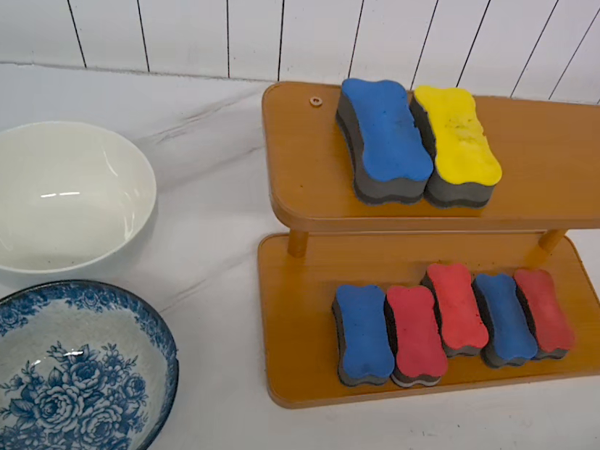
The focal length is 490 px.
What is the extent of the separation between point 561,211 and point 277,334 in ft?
0.66

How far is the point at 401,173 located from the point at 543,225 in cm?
9.5

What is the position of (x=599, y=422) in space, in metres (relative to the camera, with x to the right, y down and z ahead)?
(0.234, 0.144, 0.340)

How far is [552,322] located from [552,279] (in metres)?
0.04

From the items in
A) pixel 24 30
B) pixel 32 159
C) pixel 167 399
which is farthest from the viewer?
pixel 24 30

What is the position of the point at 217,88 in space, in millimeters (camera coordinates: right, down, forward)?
(-76, -121, 513)

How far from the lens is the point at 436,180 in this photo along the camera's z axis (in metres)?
0.25

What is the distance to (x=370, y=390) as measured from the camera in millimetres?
327

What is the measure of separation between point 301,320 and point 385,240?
0.11 metres

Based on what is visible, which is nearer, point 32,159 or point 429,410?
point 429,410

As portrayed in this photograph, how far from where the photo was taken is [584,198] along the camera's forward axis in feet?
0.90

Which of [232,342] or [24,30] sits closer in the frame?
[232,342]

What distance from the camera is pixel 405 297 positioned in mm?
354

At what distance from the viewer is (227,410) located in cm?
32.0

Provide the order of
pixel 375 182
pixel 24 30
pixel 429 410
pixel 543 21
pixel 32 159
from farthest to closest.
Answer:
1. pixel 543 21
2. pixel 24 30
3. pixel 32 159
4. pixel 429 410
5. pixel 375 182

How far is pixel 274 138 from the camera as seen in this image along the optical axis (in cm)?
27.0

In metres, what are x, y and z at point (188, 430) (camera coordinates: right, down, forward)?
(-0.069, 0.124, 0.309)

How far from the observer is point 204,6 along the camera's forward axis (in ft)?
1.64

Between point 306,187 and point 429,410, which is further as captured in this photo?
point 429,410

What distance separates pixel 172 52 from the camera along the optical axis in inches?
20.78

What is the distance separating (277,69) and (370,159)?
33.7 cm

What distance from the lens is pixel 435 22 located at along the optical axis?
0.54 meters

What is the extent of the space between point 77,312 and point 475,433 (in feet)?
0.90
